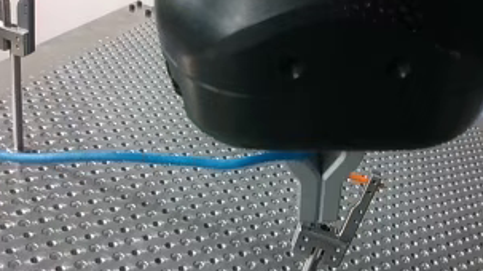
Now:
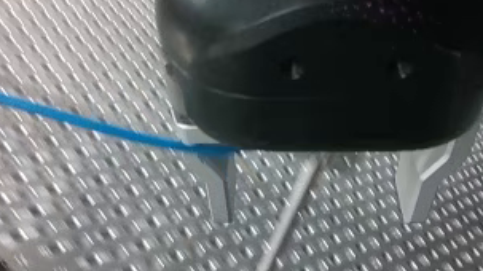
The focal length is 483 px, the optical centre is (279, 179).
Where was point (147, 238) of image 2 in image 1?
out of view
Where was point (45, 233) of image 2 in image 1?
out of view
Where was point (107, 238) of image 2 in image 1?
out of view
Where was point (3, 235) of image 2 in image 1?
out of view
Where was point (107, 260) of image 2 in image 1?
out of view
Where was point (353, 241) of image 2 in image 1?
out of view
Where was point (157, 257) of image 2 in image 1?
out of view
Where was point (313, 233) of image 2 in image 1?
out of view
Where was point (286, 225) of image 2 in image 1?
out of view
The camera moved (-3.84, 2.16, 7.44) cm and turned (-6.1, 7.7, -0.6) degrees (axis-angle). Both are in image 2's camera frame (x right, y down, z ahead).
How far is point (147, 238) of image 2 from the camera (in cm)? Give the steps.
In image 1: out of view, so can't triangulate
Depth ~ 28.8 cm
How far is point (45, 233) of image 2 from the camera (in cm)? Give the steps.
In image 1: out of view, so can't triangulate
Depth ~ 26.6 cm
